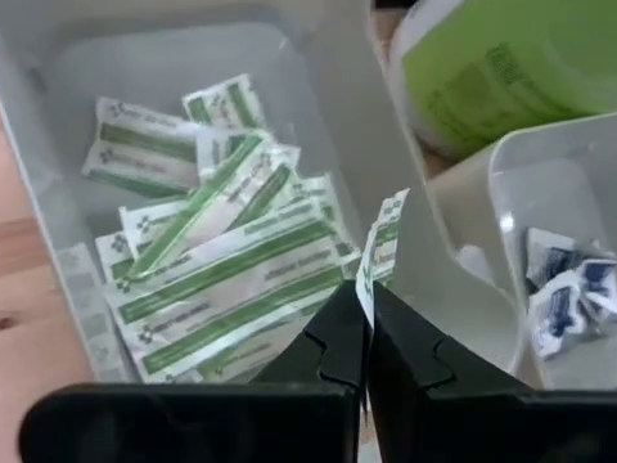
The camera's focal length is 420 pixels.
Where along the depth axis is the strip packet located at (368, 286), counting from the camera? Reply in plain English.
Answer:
By my estimate, the strip packet located at (368, 286) is 101 mm from the camera.
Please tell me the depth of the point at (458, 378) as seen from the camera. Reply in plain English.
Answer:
Along the camera's viewing axis, the point at (458, 378) is 59 mm out.
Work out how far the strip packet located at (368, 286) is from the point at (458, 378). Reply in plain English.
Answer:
Going straight from the strip packet located at (368, 286) to the point at (458, 378) covers 43 mm.
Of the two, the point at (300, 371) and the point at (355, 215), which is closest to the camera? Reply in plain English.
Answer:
Measured from the camera, the closer of the point at (300, 371) and the point at (355, 215) is the point at (300, 371).
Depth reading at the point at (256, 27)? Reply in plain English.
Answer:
The range from the camera to the point at (256, 27) is 211 mm.
